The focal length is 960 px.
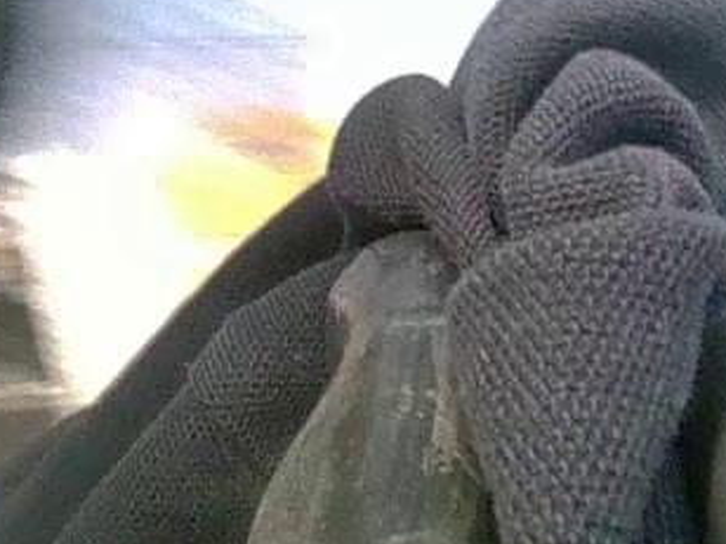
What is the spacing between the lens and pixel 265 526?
0.216 ft

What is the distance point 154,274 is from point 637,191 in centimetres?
24.0

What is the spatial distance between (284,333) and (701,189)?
0.155ft

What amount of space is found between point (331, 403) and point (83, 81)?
0.20 metres

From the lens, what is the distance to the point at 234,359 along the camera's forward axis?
0.11 metres

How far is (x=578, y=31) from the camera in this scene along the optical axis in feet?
0.28

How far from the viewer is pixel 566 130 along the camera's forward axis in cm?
7.8

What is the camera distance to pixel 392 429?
64mm

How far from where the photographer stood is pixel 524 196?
0.08 metres

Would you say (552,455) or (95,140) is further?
(95,140)

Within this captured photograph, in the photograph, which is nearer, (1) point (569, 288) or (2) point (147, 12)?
(1) point (569, 288)

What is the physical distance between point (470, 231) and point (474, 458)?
0.03 m

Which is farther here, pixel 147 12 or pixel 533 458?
pixel 147 12

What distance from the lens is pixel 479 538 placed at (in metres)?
0.06

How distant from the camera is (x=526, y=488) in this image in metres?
0.06

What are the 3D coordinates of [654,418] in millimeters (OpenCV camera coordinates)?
(19, 9, 60)

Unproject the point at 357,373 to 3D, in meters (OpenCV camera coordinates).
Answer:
(0.000, 0.007, 0.072)

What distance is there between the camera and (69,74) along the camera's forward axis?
9.96 inches

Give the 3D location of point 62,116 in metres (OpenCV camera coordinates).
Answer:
(-0.080, -0.042, 0.262)

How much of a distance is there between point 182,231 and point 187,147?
2.9 centimetres
